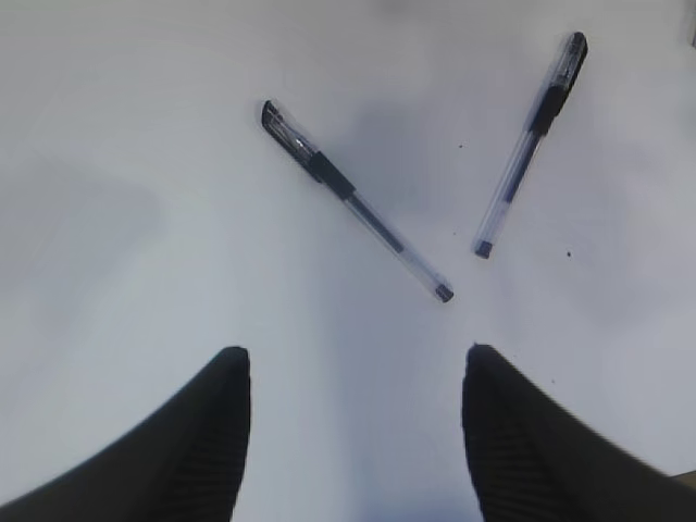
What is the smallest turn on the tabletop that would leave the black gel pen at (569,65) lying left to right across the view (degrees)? 64 deg
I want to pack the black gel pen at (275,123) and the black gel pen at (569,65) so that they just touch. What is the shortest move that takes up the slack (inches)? 1.0 inches
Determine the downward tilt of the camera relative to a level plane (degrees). 81 deg
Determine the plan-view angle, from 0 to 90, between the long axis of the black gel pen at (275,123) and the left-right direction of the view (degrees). 45 deg
